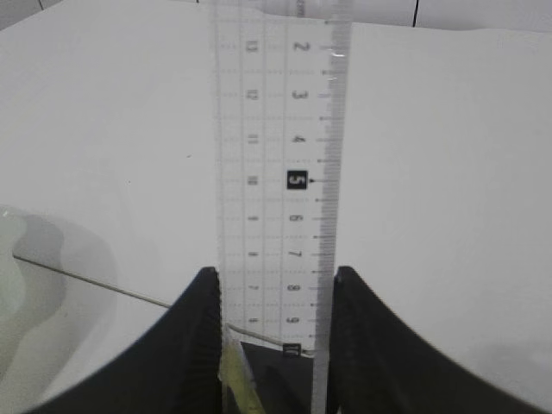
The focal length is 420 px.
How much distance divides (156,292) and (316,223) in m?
0.25

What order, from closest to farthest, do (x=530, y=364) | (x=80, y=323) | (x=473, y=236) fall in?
(x=530, y=364) → (x=80, y=323) → (x=473, y=236)

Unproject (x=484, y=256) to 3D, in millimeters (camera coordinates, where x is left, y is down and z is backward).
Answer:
(-162, 52, -334)

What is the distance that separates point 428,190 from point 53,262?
0.34 meters

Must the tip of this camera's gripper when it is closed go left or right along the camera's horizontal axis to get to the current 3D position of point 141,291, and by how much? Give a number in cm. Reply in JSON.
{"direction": "left", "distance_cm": 10.5}

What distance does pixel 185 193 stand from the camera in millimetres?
415

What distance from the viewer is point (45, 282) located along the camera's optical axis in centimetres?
34.4

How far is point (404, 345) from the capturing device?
78 mm

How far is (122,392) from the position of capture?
0.06 meters

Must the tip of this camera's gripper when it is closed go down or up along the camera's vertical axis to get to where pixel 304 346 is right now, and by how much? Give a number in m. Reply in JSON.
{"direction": "down", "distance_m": 0.019}

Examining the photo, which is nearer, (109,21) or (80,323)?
(80,323)

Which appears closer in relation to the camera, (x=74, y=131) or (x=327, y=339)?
(x=327, y=339)

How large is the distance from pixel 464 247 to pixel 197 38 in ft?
1.79

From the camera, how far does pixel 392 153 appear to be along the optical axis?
443 millimetres

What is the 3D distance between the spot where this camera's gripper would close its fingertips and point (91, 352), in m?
0.23

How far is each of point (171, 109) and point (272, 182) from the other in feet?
1.52

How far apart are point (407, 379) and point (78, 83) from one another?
0.65m

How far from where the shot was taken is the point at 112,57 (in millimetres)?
666

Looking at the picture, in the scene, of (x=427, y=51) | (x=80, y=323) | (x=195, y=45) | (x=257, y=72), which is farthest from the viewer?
(x=195, y=45)

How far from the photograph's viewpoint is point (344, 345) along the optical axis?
97 mm

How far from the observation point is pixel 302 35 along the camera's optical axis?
9.8 cm

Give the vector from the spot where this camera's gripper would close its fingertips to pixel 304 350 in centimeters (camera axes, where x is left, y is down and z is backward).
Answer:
(-0.9, 2.1, -0.2)

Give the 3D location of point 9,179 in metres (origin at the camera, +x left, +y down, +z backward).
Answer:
(0.283, -0.012, -0.449)

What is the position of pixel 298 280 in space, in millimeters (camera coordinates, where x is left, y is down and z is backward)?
(-6, 25, -116)

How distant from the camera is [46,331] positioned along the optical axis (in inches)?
12.17

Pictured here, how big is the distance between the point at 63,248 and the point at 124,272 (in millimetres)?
69

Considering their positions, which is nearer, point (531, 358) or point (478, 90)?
point (531, 358)
